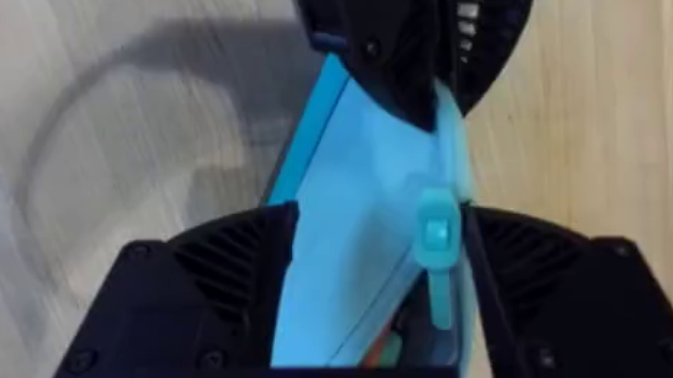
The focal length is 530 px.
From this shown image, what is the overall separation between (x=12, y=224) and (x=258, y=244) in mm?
174

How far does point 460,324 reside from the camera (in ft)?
0.720

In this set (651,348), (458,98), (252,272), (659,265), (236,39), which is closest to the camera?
(651,348)

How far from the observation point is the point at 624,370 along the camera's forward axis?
10.7 centimetres

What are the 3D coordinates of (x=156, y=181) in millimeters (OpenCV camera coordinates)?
(-91, -4, 278)

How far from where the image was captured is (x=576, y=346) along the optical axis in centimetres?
11.3

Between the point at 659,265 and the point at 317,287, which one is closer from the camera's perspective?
the point at 317,287

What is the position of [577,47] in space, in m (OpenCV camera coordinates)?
(0.140, -0.082, 0.297)

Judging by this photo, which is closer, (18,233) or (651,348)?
(651,348)

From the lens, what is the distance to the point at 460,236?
20.6cm

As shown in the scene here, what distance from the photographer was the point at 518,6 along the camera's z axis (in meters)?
0.189

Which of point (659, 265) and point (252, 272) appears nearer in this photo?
point (252, 272)

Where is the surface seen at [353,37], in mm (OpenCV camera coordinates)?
(5, -46, 159)

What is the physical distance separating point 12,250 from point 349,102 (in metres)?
0.183

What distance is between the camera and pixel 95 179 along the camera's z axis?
0.273m

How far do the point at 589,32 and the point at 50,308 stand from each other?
33.1cm

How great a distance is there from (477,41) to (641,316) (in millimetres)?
118

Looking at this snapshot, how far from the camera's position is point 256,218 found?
0.560 feet

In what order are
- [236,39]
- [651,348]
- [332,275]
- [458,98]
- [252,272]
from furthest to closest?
[236,39], [332,275], [458,98], [252,272], [651,348]

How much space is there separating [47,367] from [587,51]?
347 millimetres

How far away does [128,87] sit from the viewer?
0.263 meters

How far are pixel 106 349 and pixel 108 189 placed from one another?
175mm

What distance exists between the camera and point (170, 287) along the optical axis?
13.4 cm
